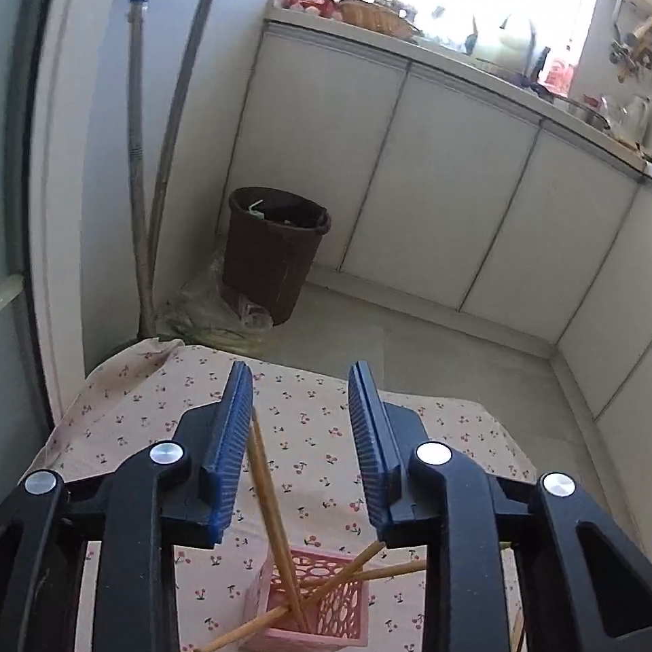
To reach where the pink perforated holder located at (338, 618) sits, must the dark waste bin located at (274, 231) move closer to the camera or farther from the camera?
Options: closer | farther
closer
What displacement of the wooden chopstick located at (278, 557), in camera-frame left/right, up/down and forward/back, would make it coincide with the pink perforated holder located at (338, 618)?
Options: 4 cm left; 7 cm down; 0 cm forward | 4 cm right; 7 cm up; 0 cm forward | 4 cm right; 7 cm down; 0 cm forward | 4 cm left; 7 cm up; 0 cm forward
4 cm right; 7 cm down; 0 cm forward
Seen from the wrist camera, is moving the dark waste bin located at (274, 231) toward the cherry-print cloth located at (131, 403) a move to the right or to the left?
Options: left | right
left
If the robot picked up the cherry-print cloth located at (131, 403) and carried it to the wooden chopstick located at (278, 557), would that object end up farther from the camera or closer to it than where it started?
Options: farther | closer
closer
With the gripper camera view in mind, would the dark waste bin located at (274, 231) be narrower than 12 cm?
Options: No | Yes
No
In the image, is the pink perforated holder located at (338, 618) up or down from the dark waste bin located at (274, 231)?
Options: down | up
down
To reach the wooden chopstick located at (278, 557) in this image, which way should the cherry-print cloth located at (131, 403) go vertically?
Options: down | up
down
